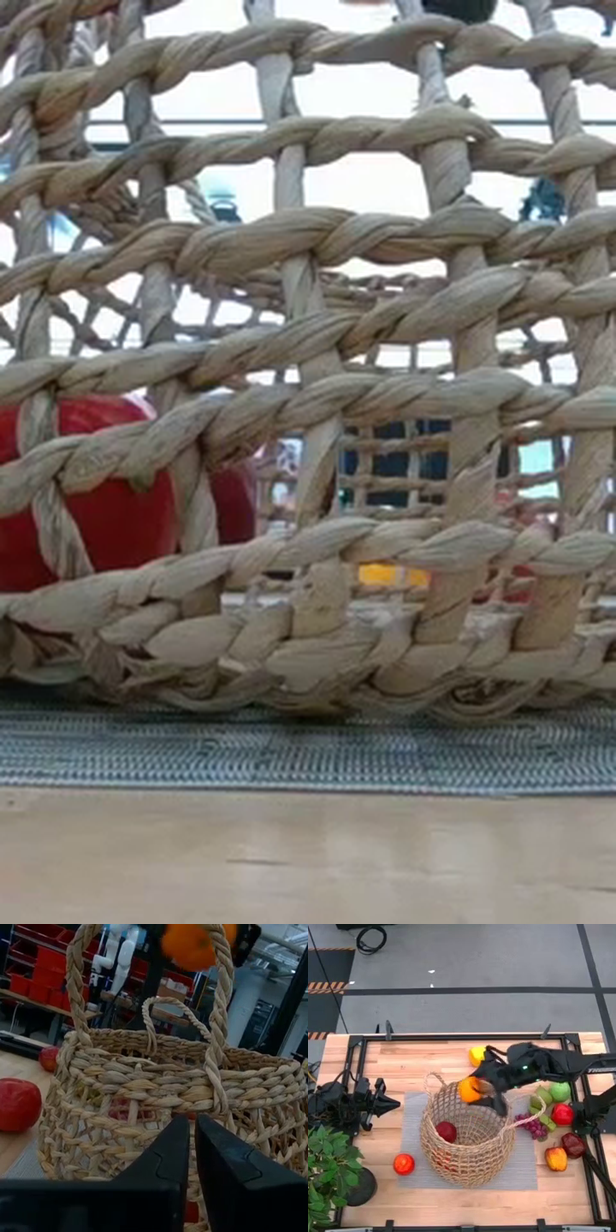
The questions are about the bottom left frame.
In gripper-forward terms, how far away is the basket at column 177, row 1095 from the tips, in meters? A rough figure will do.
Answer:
Roughly 0.05 m.
